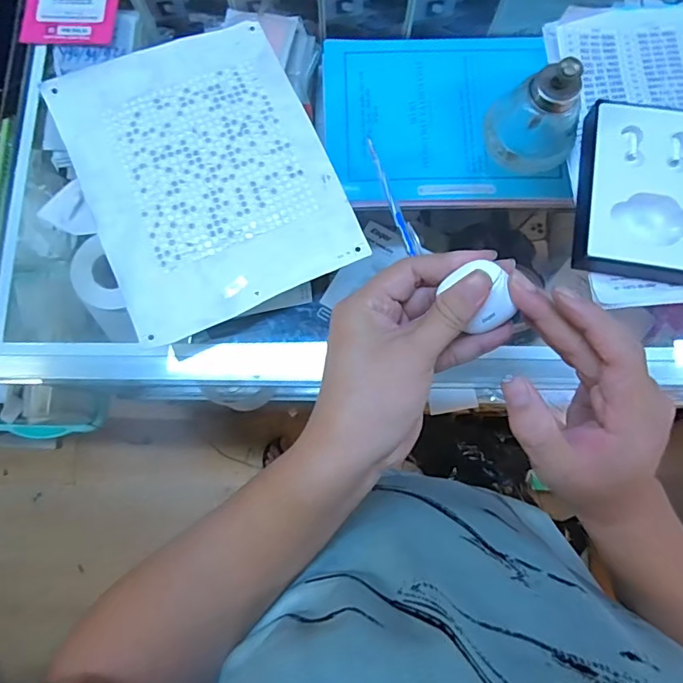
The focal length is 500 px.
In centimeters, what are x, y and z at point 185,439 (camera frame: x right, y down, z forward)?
(-46.3, 28.8, 148.5)

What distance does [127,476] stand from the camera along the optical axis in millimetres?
1477

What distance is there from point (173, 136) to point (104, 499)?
4.343 ft

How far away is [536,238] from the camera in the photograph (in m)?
0.76

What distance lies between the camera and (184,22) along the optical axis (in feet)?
1.85

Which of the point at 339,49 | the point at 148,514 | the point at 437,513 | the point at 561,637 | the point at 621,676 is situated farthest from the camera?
the point at 148,514

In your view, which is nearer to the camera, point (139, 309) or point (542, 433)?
point (542, 433)

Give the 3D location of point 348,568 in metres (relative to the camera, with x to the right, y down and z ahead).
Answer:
(0.004, 0.142, 0.322)

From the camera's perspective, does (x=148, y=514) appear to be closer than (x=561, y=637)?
No

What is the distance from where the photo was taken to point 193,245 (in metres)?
0.42

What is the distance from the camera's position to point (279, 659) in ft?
0.76

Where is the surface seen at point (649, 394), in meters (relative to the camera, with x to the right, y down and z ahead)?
(0.171, 0.029, 0.282)

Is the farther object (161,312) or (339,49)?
(339,49)

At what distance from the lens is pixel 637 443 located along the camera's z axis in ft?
0.93

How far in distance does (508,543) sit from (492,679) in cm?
12.4

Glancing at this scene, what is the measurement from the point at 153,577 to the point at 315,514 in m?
0.12

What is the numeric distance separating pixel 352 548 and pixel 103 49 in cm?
53.0

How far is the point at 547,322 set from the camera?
11.61 inches

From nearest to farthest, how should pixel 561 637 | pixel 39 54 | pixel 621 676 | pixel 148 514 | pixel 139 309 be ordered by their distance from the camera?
pixel 621 676 → pixel 561 637 → pixel 139 309 → pixel 39 54 → pixel 148 514

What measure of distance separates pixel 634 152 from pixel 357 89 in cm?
30.9

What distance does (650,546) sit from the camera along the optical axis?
32.9 centimetres

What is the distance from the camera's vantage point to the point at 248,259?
419mm

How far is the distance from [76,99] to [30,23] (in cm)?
15.7
